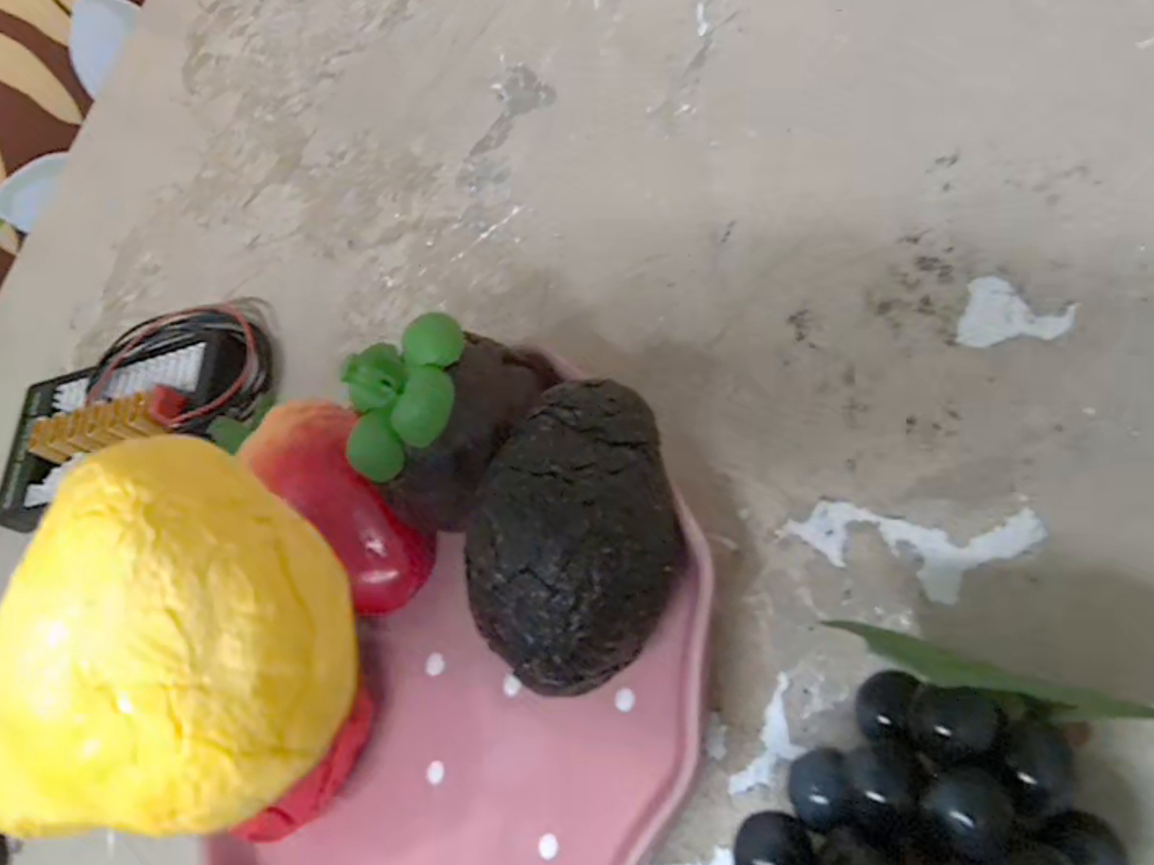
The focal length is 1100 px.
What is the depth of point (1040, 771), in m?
0.232
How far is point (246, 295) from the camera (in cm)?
50.9
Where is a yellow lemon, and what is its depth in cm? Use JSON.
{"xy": [176, 624], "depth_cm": 14.7}
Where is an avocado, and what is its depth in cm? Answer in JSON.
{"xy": [579, 528], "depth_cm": 28.1}
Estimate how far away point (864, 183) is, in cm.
35.2
